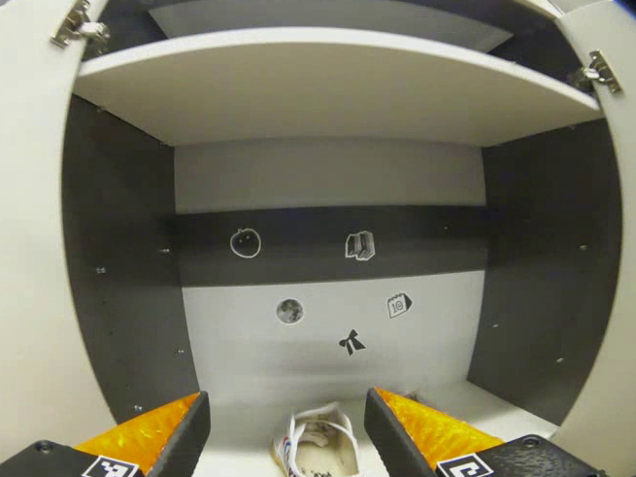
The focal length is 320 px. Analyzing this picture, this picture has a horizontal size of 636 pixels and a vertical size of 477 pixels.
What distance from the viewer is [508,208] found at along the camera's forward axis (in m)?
0.389

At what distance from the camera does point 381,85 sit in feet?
0.786

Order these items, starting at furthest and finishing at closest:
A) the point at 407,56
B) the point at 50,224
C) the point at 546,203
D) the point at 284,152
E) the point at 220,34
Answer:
the point at 284,152 → the point at 546,203 → the point at 407,56 → the point at 220,34 → the point at 50,224

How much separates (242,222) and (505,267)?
38.7 cm

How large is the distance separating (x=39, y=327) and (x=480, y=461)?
20.6cm

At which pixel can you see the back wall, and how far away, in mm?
(346, 336), 443 mm

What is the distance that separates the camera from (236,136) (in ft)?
1.247

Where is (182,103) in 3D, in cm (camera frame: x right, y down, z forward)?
(-12.1, -14.4, 24.1)

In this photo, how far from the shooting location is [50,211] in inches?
5.00

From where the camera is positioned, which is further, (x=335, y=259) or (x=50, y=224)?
(x=335, y=259)

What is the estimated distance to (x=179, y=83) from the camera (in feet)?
0.653

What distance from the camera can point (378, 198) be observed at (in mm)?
434

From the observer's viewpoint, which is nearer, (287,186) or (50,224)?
(50,224)

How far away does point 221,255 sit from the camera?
0.406 metres

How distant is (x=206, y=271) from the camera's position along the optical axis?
1.328 ft

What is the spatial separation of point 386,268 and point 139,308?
0.333m

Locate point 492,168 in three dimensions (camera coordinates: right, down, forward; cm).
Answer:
(27.1, -12.7, 41.7)

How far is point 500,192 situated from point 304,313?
35.7cm
